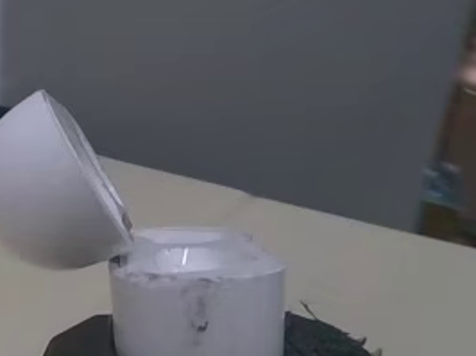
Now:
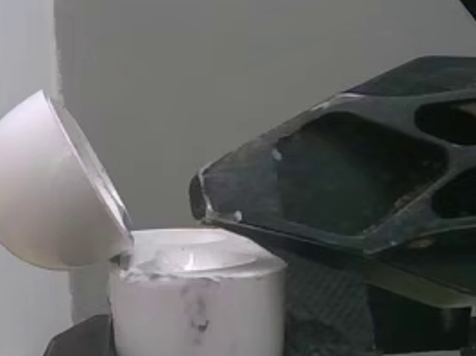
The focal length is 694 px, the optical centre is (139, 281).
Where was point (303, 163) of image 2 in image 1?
moved
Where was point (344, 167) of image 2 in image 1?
moved
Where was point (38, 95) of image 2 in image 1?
moved
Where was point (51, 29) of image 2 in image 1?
out of view
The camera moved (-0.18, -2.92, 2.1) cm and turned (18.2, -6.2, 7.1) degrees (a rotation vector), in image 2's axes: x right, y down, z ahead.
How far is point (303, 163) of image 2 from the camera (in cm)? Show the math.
Same point in image 1: it moved, so can't triangulate
Estimated depth ~ 8.2 cm
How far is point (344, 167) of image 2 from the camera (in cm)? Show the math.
Same point in image 1: it moved, so can't triangulate
Estimated depth ~ 8.1 cm
